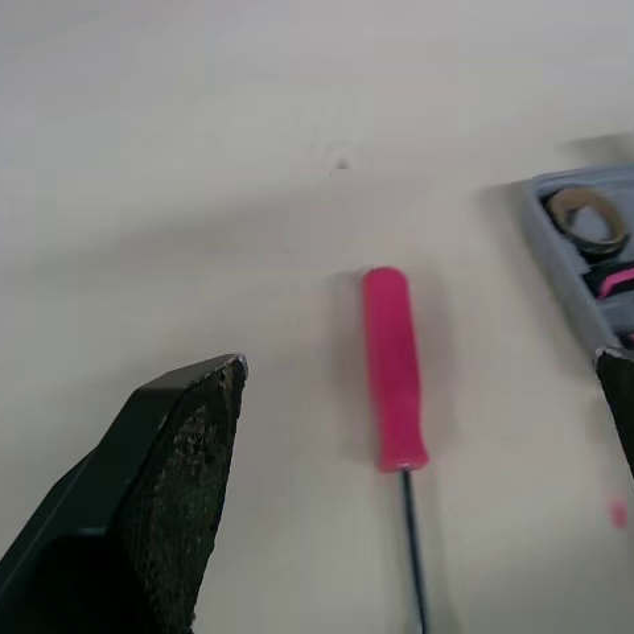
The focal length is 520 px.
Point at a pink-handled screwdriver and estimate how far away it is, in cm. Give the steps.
Position in the image: (387, 309)
Opposite edges: (381, 452), (424, 448)
Span in the image = √((424 − 381)² + (452 − 448)²) = 43 px
True span ≈ 1.6 cm
Depth = focal length × true span / span in the image = 520 × 1.6 / 43 = 19.3 cm
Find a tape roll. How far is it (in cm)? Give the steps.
Position in the image: (565, 204)
Opposite edges: (560, 190), (619, 251)
Span in the image = √((619 − 560)² + (251 − 190)²) = 85 px
True span ≈ 4.2 cm
Depth = focal length × true span / span in the image = 520 × 4.2 / 85 = 25.7 cm
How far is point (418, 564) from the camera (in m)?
0.178
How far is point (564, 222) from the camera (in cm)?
24.7
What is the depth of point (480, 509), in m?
0.190
